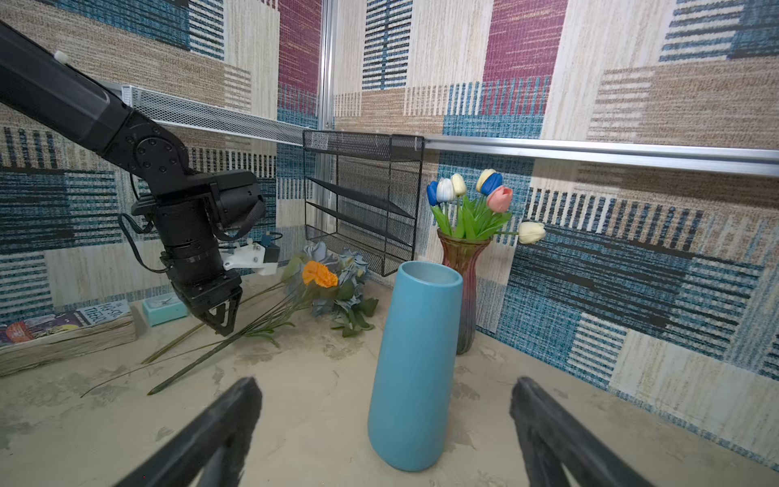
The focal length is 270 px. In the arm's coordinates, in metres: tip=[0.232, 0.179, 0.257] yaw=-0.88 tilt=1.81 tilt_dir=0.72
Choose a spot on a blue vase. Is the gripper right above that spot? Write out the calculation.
Blue vase: at (415, 369)
Going straight down, the gripper lands: below the picture
Offset right in the picture ≈ 0.047 m
Offset up in the picture ≈ 0.171 m
Picture right, in the arm's axes = (cos(yaw), sin(yaw)) = (cos(-0.88), sin(-0.88)) = (0.637, -0.771)
Picture up, in the arm's axes = (-sin(yaw), cos(yaw)) = (0.771, 0.637)
Move = offset right · picture right + offset up · picture up = 0.047 · (0.637, -0.771) + 0.171 · (0.771, 0.637) = (0.162, 0.073) m
Goal = tip + move = (0.232, 0.179) + (0.162, 0.073) = (0.394, 0.252) m
Length of the move = √(0.162² + 0.073²) = 0.178 m
Lined up (within 0.02 m)? 0.178 ≥ 0.02, so no
